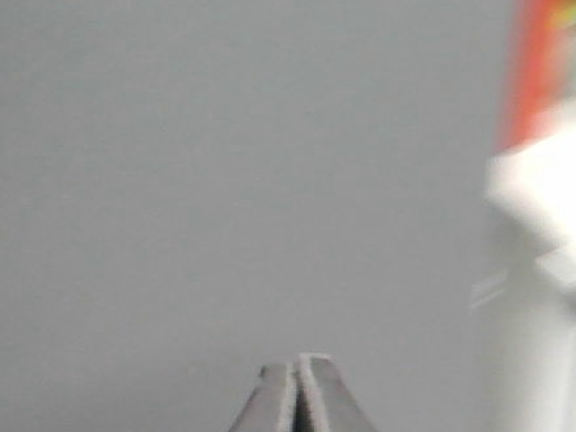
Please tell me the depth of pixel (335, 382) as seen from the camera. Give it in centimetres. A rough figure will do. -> 10 cm.
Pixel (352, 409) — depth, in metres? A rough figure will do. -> 0.09 m.
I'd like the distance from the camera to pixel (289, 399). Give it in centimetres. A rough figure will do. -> 10 cm.
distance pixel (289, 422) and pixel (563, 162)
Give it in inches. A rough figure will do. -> 30 in.
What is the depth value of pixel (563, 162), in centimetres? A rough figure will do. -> 77 cm.
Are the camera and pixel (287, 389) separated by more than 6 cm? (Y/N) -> Y.
